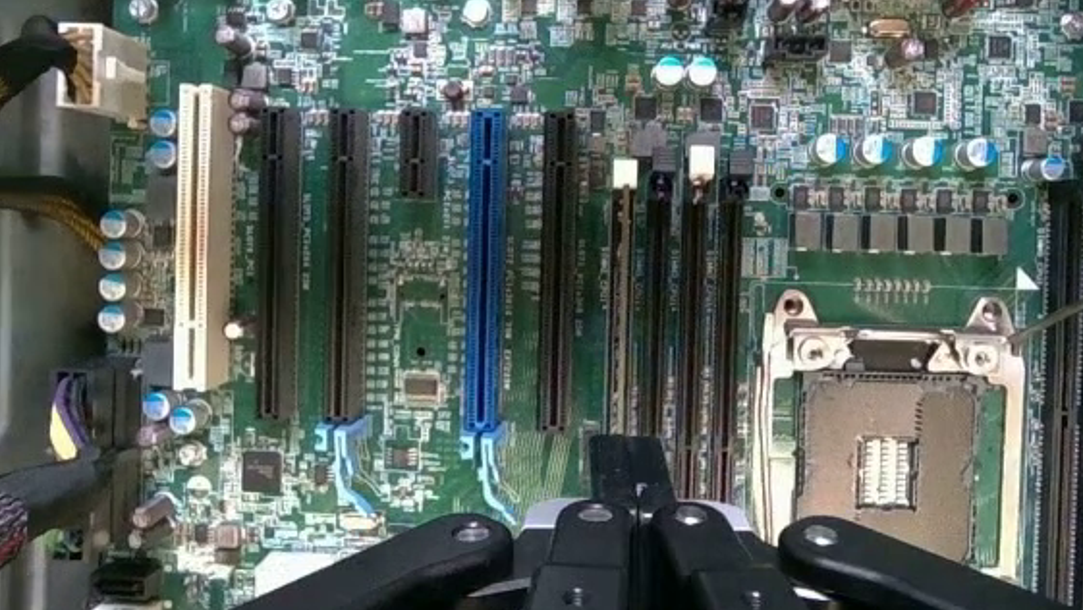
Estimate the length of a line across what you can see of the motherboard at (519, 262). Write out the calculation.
Physical size ≈ 27.3 cm
Edges: (103, 283), (1053, 236)
Apparent size = sqrt((1053 - 103)^2 + (283 - 236)^2) = 951 px
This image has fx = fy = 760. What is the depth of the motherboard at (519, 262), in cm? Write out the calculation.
Distance = focal length * physical size / apparent size = 760 * 27.3 / 951 = 21.8 cm
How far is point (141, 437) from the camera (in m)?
0.215
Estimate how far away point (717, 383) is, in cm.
21.5
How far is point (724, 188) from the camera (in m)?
0.212
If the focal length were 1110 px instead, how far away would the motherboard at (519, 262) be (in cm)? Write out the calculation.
Distance = focal length * physical size / apparent size = 1110 * 27.3 / 951 = 31.9 cm
